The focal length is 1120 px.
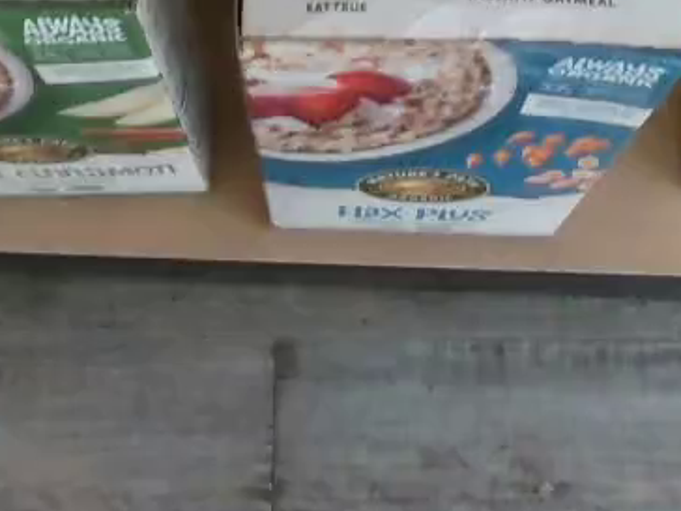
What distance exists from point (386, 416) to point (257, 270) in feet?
0.330

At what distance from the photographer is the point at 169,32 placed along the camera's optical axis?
1.229 ft

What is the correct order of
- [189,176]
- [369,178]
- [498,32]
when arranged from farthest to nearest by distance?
[189,176] → [369,178] → [498,32]

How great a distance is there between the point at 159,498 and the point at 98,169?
0.635ft

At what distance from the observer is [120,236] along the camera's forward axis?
20.22 inches

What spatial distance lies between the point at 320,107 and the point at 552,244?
0.189m

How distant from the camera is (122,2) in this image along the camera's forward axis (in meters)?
0.318

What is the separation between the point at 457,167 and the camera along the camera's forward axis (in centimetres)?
41.2

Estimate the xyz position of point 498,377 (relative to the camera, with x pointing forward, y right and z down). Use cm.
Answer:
(57.9, 8.0, 6.2)

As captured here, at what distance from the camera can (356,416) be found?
57.6 cm

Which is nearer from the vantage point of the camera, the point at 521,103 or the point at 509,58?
the point at 509,58

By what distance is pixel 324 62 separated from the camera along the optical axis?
1.069 ft

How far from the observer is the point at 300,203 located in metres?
0.458

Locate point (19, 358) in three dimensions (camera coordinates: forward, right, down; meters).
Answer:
(0.583, -0.169, 0.054)

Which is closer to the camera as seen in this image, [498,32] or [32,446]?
[498,32]

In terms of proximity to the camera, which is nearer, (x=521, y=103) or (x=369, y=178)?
(x=521, y=103)

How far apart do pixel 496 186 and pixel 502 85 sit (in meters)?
0.088

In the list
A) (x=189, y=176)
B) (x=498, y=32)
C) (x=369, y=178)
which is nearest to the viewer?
(x=498, y=32)

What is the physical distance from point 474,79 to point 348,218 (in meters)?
0.141

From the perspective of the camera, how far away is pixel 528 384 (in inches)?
22.77

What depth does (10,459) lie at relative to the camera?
0.574 metres

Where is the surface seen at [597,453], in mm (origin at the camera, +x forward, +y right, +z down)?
(572, 128, 99)

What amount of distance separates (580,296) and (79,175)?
26.5cm
